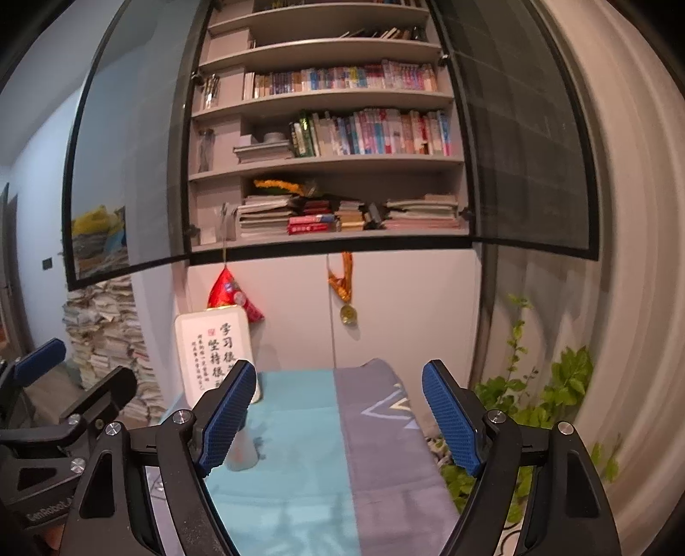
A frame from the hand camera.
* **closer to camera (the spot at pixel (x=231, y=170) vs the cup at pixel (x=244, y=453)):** cup at pixel (x=244, y=453)
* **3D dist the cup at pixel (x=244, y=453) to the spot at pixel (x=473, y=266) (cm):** 88.2
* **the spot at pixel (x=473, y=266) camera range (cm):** 85.4
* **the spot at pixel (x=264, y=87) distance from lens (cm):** 83.1
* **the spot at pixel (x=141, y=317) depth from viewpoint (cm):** 82.5
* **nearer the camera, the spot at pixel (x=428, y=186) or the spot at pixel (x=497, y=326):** spot at pixel (x=497, y=326)
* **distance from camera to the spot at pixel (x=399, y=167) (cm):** 93.5
